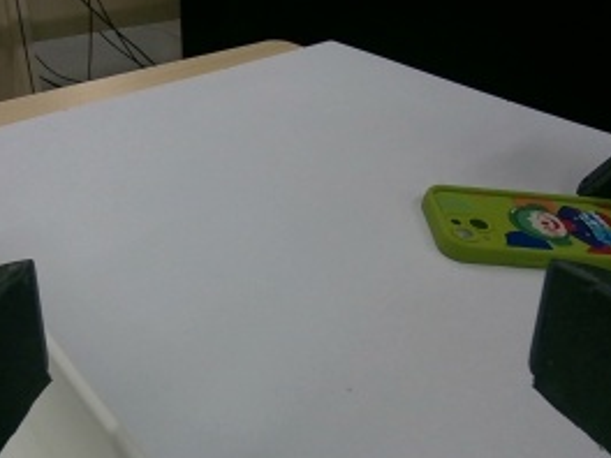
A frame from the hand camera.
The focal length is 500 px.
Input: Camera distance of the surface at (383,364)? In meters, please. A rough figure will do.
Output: ~0.26 m.
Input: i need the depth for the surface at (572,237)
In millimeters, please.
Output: ~365 mm.
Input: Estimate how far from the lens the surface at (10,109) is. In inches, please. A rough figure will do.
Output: ~19 in.
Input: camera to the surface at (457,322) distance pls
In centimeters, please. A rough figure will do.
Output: ~29 cm.
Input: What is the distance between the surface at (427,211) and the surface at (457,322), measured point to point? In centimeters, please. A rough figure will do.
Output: ~10 cm.
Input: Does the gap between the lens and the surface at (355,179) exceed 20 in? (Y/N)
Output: N.
